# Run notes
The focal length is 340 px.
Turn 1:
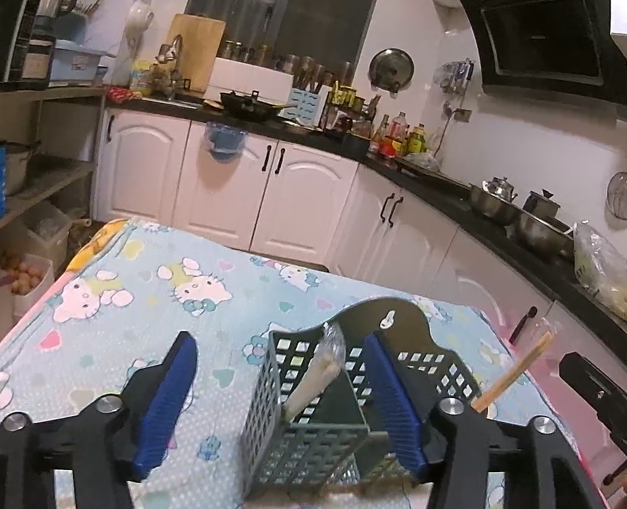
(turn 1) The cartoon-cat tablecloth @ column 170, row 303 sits 16.0in from the camera.
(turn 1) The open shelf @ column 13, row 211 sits 27.5in from the camera.
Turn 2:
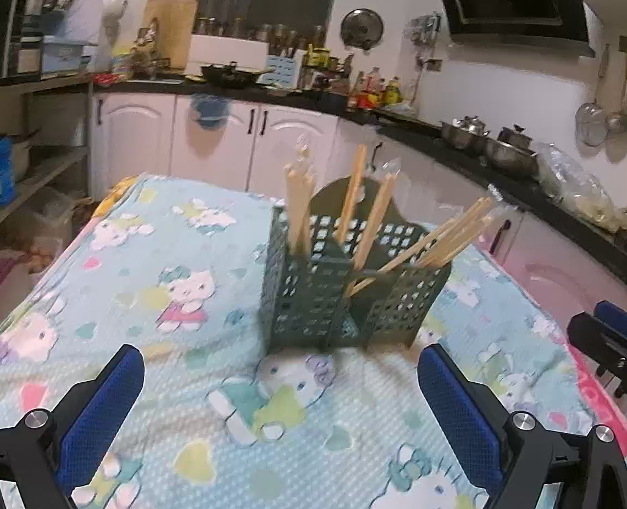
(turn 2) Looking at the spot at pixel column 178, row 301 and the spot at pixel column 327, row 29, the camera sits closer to the spot at pixel column 178, row 301.
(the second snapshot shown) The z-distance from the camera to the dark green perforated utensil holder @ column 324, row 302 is 12.2in.
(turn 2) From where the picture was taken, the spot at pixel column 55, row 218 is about 38.9in away.
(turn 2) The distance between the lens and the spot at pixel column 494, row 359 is 14.6in.
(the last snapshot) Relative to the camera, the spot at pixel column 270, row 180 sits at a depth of 68.7in.
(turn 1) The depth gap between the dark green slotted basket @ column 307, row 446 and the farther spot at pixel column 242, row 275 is 13.3in.
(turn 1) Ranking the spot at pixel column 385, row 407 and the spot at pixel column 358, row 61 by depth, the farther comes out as the spot at pixel column 358, row 61.
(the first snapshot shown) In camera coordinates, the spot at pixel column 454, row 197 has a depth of 41.7in.
